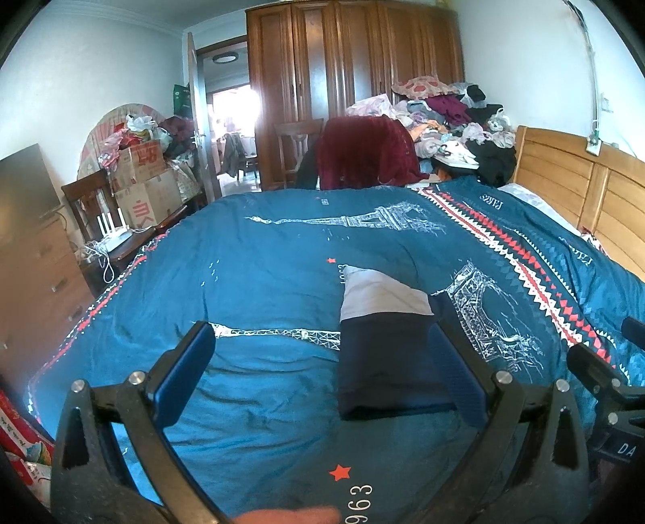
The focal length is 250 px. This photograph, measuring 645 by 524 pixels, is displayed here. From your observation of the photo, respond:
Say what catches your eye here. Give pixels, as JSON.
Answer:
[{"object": "dresser", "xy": [36, 274]}]

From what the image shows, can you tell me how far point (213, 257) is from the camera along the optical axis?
0.723 m

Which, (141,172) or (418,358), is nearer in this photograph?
(418,358)

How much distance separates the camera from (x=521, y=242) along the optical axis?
25.04 inches

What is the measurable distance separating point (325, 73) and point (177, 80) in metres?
1.640

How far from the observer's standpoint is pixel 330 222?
3.136ft

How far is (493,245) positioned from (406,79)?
5.604ft

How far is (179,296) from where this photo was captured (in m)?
0.559

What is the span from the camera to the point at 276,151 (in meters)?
1.935

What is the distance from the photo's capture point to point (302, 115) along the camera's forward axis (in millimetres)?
1812

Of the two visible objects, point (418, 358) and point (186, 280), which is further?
point (186, 280)

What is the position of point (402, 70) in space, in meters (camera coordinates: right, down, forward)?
(0.691, -1.558, 1.552)

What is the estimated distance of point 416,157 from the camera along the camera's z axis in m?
1.456

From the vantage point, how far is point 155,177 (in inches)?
54.37

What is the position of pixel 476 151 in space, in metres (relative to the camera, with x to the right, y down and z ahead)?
(0.968, -0.651, 1.205)

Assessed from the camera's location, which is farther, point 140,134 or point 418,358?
point 140,134

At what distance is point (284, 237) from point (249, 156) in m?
3.861

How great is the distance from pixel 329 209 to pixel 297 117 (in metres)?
1.231
